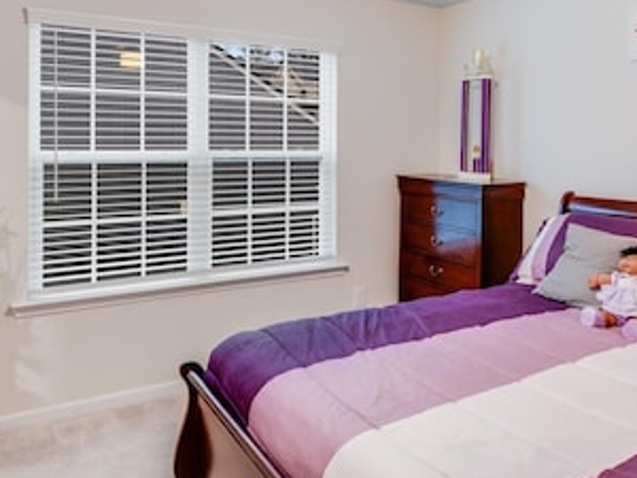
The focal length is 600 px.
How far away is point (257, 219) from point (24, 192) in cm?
135

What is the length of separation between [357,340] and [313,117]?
2.14 meters

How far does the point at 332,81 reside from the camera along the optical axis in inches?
156

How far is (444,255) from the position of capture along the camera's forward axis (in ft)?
12.6

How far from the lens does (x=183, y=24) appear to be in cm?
338

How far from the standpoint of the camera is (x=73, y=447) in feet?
10.2

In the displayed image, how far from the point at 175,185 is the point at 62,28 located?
1054mm

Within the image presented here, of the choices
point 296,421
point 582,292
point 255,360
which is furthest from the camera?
point 582,292

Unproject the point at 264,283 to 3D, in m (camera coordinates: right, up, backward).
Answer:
(-0.33, -0.26, -3.87)

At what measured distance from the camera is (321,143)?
4.04 meters

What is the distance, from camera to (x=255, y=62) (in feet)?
12.1

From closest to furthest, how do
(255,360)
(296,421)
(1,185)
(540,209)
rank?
(296,421) → (255,360) → (1,185) → (540,209)

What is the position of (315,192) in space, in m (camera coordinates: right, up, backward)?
(-0.01, 0.34, -4.07)

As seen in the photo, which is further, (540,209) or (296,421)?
(540,209)

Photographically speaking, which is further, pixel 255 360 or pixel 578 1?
pixel 578 1

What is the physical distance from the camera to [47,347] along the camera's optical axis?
3.31 m

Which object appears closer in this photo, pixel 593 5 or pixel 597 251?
pixel 597 251

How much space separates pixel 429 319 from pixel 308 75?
211 centimetres

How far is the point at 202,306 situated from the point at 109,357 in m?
0.57

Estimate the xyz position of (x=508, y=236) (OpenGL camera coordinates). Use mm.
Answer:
(1180, 28, -3684)

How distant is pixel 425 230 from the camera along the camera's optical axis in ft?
13.1

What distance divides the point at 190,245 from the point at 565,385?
240cm

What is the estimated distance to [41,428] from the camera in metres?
3.30
